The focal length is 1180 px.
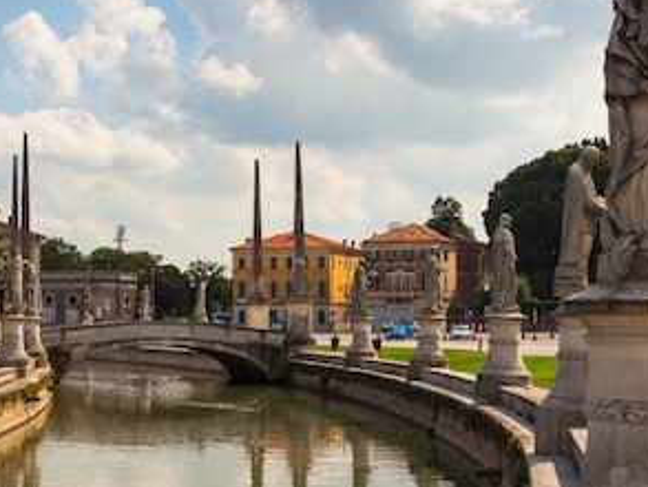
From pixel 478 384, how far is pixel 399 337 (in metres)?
53.6

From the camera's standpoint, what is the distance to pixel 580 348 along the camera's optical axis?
14334mm

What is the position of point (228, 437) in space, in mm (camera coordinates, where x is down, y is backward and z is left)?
(4994, -30324, 2450)

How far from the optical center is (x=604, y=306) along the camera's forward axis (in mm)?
6378

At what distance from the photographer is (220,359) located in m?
52.4

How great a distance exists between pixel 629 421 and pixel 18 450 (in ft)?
70.7

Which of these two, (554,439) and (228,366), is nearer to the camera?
(554,439)

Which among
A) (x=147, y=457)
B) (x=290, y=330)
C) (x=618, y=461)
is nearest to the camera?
(x=618, y=461)

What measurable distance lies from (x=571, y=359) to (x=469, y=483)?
6971 millimetres

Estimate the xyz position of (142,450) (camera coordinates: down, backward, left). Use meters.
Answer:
(4.79, -26.99, 4.18)

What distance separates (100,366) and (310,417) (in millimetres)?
35340

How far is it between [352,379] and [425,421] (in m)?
11.8

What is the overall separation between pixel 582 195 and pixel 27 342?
3037 centimetres

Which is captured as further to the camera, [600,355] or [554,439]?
[554,439]

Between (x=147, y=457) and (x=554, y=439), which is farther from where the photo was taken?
(x=147, y=457)

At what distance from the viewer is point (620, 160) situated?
6906mm

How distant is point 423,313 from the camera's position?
3280 cm

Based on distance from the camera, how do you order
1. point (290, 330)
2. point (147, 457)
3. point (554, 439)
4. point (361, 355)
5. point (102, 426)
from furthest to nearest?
point (290, 330) > point (361, 355) > point (102, 426) > point (147, 457) > point (554, 439)

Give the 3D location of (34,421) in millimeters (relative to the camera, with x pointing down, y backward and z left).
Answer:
(4994, -32352, 8089)

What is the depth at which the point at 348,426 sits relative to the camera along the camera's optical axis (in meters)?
32.5

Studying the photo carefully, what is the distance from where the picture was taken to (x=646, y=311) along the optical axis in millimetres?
6298

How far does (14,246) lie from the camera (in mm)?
39598

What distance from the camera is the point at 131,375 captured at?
61329 millimetres
